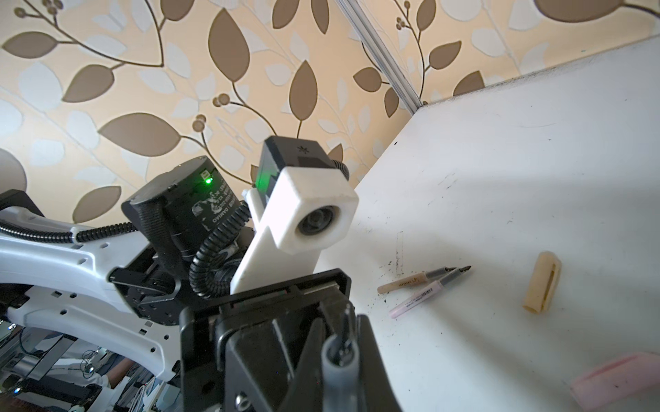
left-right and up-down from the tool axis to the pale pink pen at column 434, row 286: right: 12.5 cm / down: 13.8 cm
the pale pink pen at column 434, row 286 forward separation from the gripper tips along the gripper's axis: 15.4 cm
